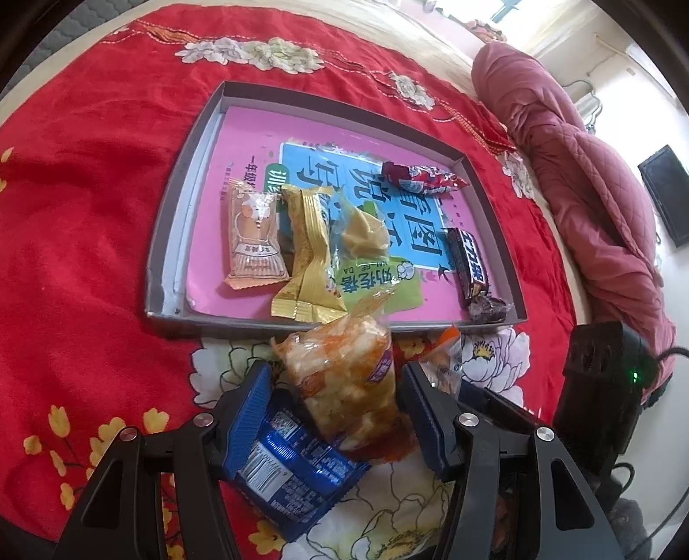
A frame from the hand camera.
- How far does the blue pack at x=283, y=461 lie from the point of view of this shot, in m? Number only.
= 0.113
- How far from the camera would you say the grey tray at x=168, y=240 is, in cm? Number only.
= 13.4
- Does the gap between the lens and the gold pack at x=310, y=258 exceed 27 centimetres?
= No
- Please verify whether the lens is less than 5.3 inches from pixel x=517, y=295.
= No
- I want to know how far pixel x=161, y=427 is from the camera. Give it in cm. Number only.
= 10.2
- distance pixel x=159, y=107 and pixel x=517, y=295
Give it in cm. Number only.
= 39.1
